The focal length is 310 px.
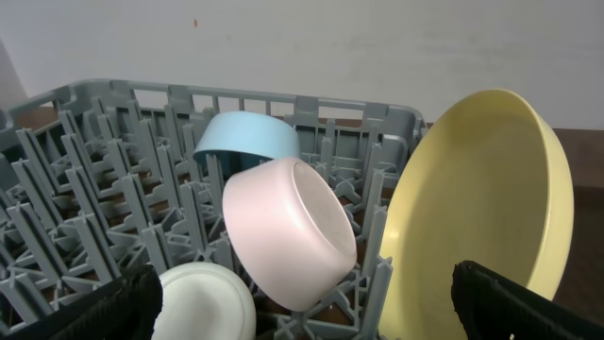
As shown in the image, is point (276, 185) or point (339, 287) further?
point (339, 287)

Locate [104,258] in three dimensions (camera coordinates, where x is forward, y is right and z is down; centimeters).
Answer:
(22.7, -15.0, 6.5)

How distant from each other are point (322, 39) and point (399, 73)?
0.507ft

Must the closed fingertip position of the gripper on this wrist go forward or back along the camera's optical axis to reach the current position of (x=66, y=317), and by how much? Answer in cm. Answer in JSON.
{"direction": "back", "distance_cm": 3.0}

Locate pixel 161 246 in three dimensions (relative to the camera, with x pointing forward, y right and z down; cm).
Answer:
(20.6, -9.6, 5.1)

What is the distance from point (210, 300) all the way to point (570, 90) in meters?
0.735

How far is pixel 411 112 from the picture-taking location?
1.251 ft

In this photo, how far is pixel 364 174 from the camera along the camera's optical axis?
40.0 centimetres

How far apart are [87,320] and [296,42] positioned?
0.529 metres

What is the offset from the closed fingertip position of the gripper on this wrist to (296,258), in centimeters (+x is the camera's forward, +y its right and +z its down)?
(8.1, -0.3, 1.6)

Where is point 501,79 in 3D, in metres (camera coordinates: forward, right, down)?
(0.566, 0.368, -0.171)

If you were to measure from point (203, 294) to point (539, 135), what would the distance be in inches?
7.34

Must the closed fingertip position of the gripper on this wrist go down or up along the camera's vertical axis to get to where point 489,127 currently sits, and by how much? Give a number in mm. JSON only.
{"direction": "up", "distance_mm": 62}

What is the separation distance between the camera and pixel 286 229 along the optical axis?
17.7cm

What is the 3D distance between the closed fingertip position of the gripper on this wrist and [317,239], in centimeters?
8.4

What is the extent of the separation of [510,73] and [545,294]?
57.1cm

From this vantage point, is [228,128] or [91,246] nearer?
[91,246]

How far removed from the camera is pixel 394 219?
0.271 meters

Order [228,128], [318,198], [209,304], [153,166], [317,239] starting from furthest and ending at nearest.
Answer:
[153,166] > [228,128] > [318,198] > [317,239] > [209,304]

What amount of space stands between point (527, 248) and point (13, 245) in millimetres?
401

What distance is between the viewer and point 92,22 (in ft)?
1.634

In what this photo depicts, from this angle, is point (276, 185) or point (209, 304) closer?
point (209, 304)

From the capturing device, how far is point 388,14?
509 mm

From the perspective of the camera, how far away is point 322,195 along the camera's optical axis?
8.62 inches

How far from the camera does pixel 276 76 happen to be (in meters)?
0.558

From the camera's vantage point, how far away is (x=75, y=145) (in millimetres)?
361

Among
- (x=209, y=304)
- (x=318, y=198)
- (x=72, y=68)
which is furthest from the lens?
(x=72, y=68)
